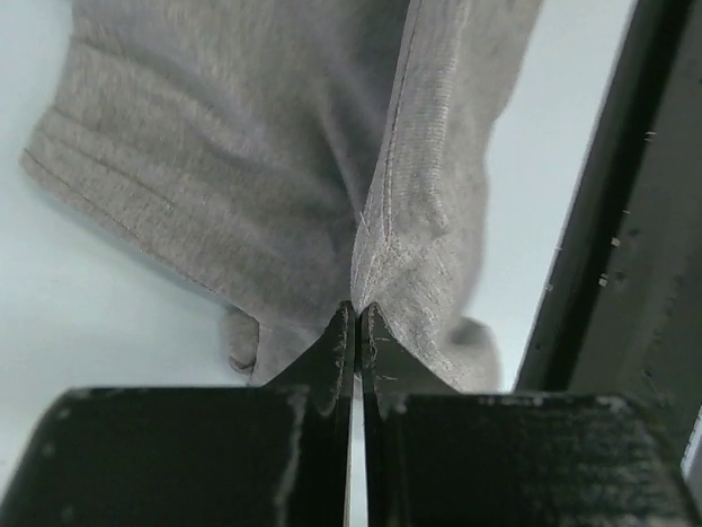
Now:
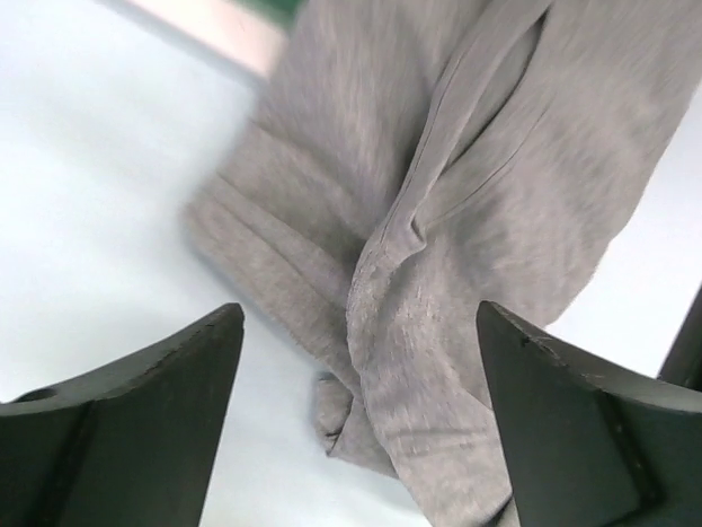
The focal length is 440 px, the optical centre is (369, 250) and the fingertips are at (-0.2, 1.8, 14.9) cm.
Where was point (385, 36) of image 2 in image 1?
out of view
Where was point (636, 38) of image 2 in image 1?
out of view
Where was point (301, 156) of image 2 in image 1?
[141, 71]
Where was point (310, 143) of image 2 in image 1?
[146, 54]
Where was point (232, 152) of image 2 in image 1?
[61, 80]
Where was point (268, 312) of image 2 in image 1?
[146, 250]
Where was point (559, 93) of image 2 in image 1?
out of view
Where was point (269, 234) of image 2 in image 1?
[127, 166]
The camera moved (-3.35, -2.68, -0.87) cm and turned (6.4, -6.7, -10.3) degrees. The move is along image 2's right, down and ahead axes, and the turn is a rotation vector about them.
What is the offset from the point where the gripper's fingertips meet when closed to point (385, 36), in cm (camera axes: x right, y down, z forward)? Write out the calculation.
Match in image 1: out of view, so can't triangulate
Depth by eye ≈ 20.8 cm
Right of the camera = (x − centre x) × depth ÷ focal length = (385 − 369) × 20.8 ÷ 440 = 0.8 cm
Down from the camera = (y − centre y) × depth ÷ focal length = (36 − 250) × 20.8 ÷ 440 = -10.1 cm
Offset = (right, down, depth) − fingertips = (0.8, -10.1, 20.8) − (-0.2, 1.8, 14.9) = (1.0, -11.9, 5.9) cm
If I closed now, would that point be between the fingertips? no
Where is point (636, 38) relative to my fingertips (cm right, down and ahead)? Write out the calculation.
Match in image 1: out of view, so can't triangulate
Depth by eye ≈ 22.8 cm
Right of the camera = (x − centre x) × depth ÷ focal length = (636 − 369) × 22.8 ÷ 440 = 13.8 cm
Down from the camera = (y − centre y) × depth ÷ focal length = (38 − 250) × 22.8 ÷ 440 = -11.0 cm
Offset = (right, down, depth) − fingertips = (13.8, -11.0, 22.8) − (-0.2, 1.8, 14.9) = (14.0, -12.8, 7.9) cm
If I closed now, would that point be between the fingertips? no
